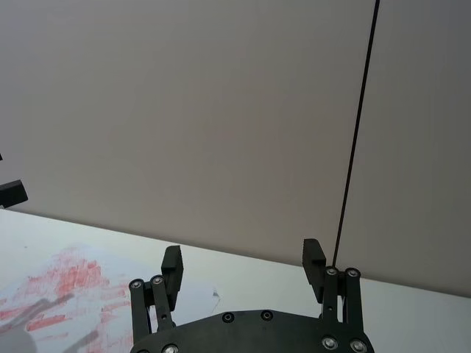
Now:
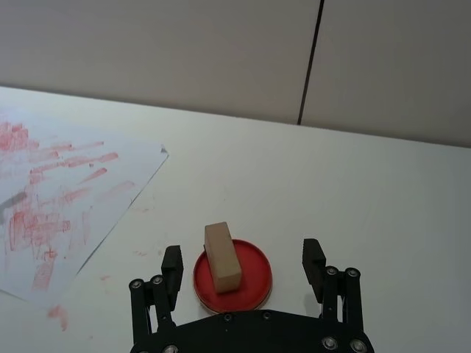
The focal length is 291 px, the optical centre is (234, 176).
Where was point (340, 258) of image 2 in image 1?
out of view
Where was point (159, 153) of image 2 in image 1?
[211, 296]
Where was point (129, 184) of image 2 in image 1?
hidden
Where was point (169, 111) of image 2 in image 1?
[219, 254]
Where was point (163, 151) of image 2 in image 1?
[214, 294]
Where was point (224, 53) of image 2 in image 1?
[269, 212]
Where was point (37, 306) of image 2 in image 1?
out of view
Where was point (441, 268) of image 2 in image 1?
out of view
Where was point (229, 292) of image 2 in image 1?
out of view
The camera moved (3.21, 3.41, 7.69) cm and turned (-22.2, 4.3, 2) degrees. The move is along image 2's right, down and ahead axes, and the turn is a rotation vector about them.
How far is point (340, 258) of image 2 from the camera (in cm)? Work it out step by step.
Same point in image 1: out of view, so can't triangulate
Depth ≈ 25.3 cm
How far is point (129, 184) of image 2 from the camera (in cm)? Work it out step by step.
Same point in image 1: hidden, so can't triangulate
Depth ≈ 31.9 cm
